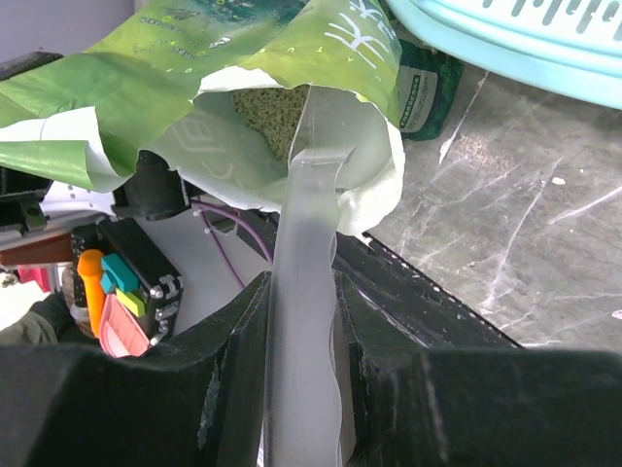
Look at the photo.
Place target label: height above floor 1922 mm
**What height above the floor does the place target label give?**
The label gives a height of 1922 mm above the floor.

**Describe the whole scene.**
An open green and white bag of beige granules sits near the top, with a translucent tool held by black gripper fingers reaching into it. A light blue plastic item with slots is at the upper right on a grey marbled floor. On the left are purple cables, dark equipment and some small colourful objects.

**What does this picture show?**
A gripper holds a translucent plastic tool in the mouth of an open green bag of granules, above a grey marbled floor.

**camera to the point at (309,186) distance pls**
approximately 6.3 inches

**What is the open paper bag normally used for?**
It is used to store and carry loose material such as the granules inside it.

